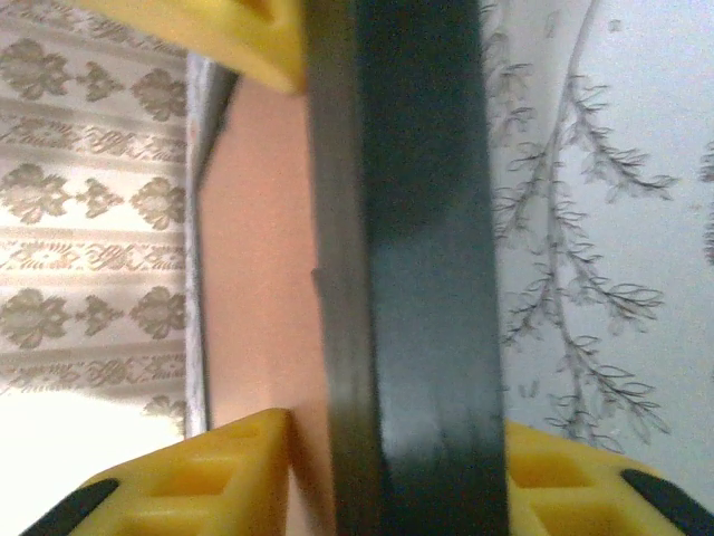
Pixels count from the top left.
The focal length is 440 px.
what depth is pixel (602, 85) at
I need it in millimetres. Depth: 114 millimetres.
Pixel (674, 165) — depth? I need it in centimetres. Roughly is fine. It's 10 centimetres away.
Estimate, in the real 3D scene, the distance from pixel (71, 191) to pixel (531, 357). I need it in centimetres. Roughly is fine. 56 centimetres or so.
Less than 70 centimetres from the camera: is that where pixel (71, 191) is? yes
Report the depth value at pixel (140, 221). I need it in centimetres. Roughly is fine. Pixel (140, 221) sits about 55 centimetres away.
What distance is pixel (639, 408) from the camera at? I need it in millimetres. Its depth is about 106 millimetres.
